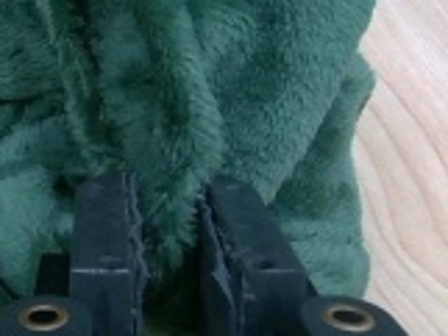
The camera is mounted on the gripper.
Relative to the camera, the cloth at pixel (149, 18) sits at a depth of 95 mm.
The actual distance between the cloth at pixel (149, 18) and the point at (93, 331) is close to 51 mm.
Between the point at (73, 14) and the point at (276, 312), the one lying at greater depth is the point at (73, 14).
